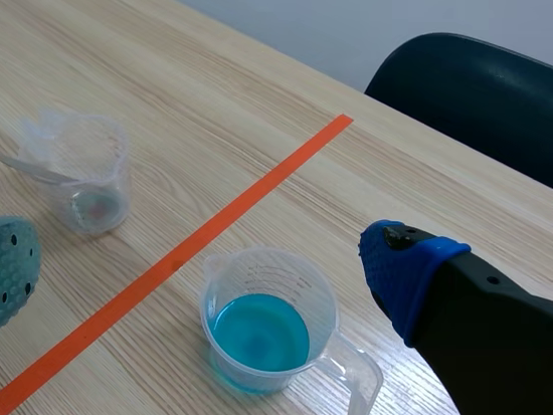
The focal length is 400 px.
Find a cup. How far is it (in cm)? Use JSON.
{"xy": [272, 274], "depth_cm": 30.5}
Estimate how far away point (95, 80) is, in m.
0.55
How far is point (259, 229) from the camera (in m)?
0.41
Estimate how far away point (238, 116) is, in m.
0.52
